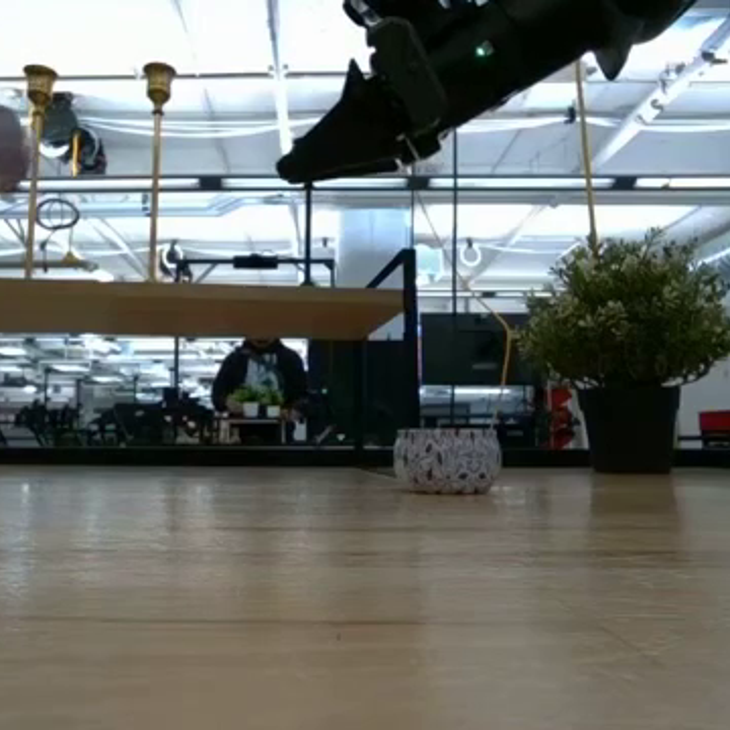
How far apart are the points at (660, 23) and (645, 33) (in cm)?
0.9
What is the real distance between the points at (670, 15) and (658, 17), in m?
0.011
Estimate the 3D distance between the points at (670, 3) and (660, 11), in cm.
0.7
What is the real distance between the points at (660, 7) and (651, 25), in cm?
1.9
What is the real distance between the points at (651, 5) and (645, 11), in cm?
0.6
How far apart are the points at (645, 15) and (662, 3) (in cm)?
1.2
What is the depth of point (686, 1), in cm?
40.1
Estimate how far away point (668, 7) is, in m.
0.388
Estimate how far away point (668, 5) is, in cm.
38.6
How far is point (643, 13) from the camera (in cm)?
39.4
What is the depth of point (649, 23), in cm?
40.3
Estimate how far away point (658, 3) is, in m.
0.384
